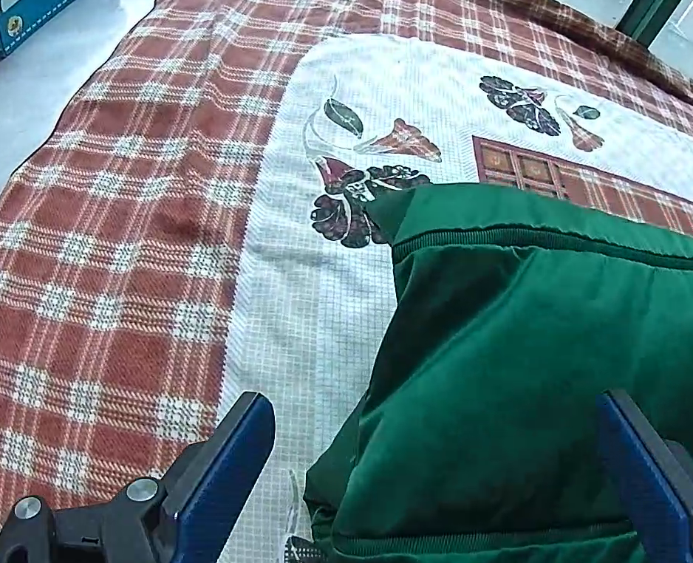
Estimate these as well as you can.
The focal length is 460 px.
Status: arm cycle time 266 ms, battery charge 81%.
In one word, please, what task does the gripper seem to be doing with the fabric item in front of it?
Tidying
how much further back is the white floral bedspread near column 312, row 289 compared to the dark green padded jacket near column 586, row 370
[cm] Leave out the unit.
10.9
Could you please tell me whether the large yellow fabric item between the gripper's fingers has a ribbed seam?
It does have a ribbed seam, but the fabric item is green rather than yellow.
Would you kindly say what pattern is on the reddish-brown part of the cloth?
It has a plaid pattern with pale crossing lines.
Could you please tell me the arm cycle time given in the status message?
The arm cycle time is 266 ms.
